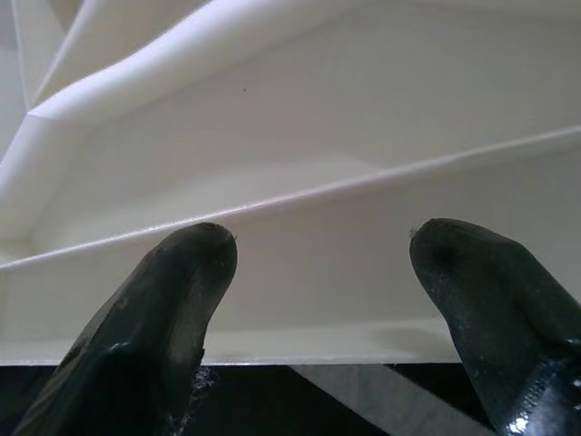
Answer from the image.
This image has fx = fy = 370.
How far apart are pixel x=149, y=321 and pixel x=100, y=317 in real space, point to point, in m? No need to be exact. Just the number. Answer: 0.01
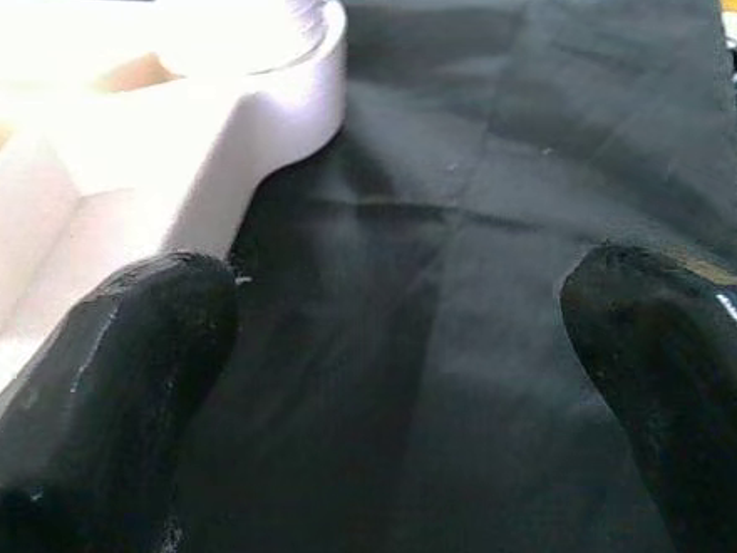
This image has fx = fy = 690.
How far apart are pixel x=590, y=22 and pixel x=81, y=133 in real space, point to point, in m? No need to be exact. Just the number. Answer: 0.20
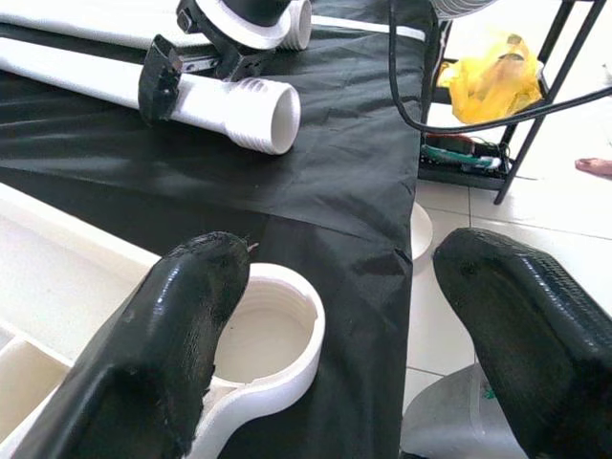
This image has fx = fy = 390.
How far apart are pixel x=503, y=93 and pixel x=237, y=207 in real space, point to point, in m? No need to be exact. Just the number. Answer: 0.78
